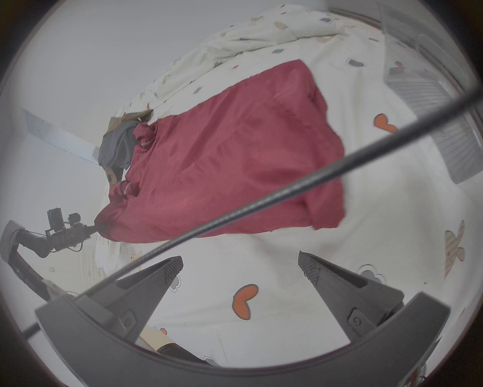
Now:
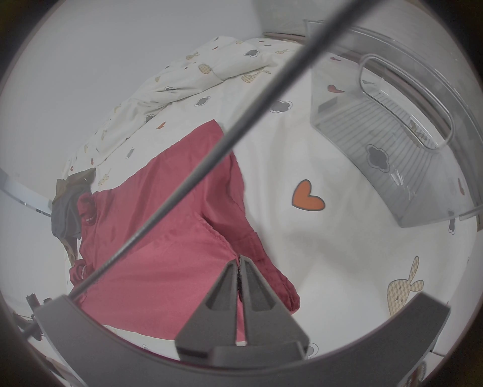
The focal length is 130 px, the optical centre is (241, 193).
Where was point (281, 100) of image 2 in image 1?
[356, 60]
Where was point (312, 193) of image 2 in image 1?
[389, 122]
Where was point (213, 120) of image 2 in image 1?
[298, 59]
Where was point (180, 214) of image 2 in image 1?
[264, 119]
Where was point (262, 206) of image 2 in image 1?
[347, 123]
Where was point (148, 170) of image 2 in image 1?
[223, 95]
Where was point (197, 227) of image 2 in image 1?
[286, 125]
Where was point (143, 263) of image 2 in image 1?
[207, 166]
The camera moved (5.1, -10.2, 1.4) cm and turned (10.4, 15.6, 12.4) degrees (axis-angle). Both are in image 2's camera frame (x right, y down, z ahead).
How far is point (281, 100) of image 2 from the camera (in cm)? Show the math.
Match in image 1: (356, 60)
Lens distortion: too large to triangulate
Estimated depth ≈ 21.8 cm
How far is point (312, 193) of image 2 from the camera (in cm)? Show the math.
Match in image 1: (389, 122)
Lens distortion: too large to triangulate
Estimated depth ≈ 14.3 cm
